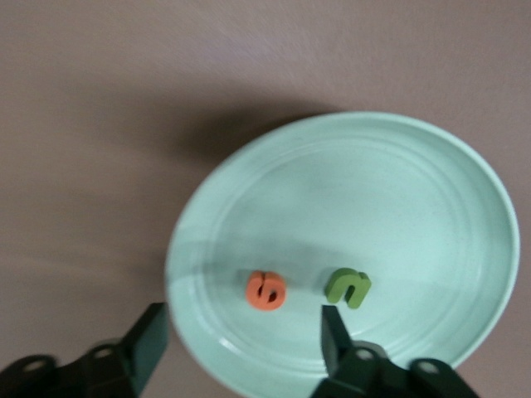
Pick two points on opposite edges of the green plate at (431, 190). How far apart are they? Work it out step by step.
Physical size ≈ 19.1 cm
Opposite edges: (167, 287), (515, 215)
Size in pixels = √((515 - 167)² + (287 - 215)²) = 355 px
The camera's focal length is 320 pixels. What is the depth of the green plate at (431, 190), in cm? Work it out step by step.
Depth = focal length · physical size / size in pixels = 320 · 19.1 / 355 = 17.2 cm
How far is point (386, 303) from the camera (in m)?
0.214
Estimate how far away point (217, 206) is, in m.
0.176
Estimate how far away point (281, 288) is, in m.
0.200
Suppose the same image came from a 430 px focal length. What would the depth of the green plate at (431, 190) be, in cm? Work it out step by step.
Depth = focal length · physical size / size in pixels = 430 · 19.1 / 355 = 23.1 cm
